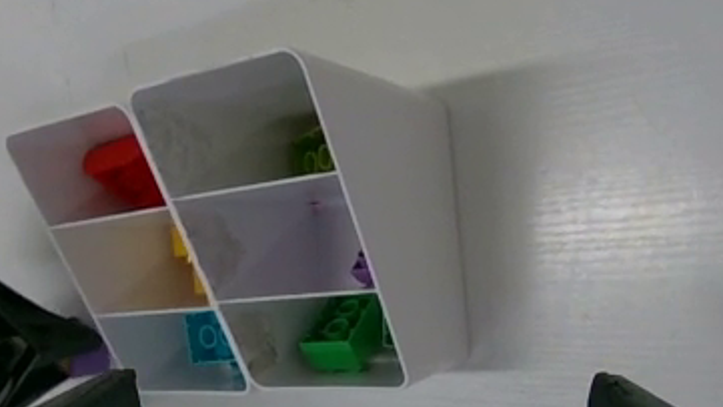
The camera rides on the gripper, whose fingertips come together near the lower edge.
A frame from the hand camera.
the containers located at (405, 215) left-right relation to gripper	Right
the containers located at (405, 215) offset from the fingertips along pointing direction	18 centimetres
